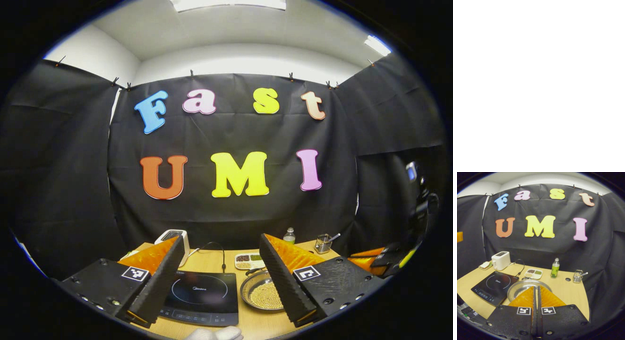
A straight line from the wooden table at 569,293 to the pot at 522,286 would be 0.368 m long.
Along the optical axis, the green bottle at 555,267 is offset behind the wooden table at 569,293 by 0.152 m.
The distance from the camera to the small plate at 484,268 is 0.636 m.
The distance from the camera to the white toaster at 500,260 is 0.683 m.
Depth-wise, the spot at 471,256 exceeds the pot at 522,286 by 0.233 m.
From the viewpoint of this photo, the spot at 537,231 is 0.853 m away.
